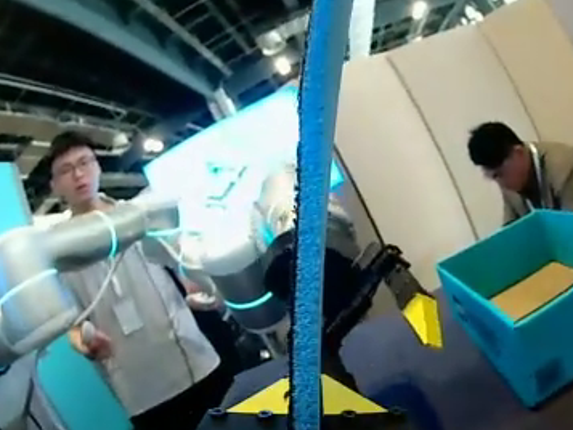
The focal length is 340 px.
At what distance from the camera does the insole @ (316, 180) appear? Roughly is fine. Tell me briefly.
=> Depth: 0.07m.
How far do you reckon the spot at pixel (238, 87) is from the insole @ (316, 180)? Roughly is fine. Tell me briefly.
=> 6.52m
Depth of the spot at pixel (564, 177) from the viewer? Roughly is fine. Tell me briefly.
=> That's 0.87m.
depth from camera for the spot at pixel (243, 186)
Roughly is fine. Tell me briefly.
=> 1.90m, roughly.
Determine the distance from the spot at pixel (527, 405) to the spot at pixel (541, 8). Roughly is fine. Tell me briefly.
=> It's about 2.15m.
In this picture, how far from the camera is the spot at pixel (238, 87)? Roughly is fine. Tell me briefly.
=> The spot at pixel (238, 87) sits about 6.05m away.
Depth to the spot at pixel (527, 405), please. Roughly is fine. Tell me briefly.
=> Roughly 0.31m from the viewpoint.
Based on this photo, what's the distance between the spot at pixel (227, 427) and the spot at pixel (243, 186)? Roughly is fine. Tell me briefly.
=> Roughly 1.85m.
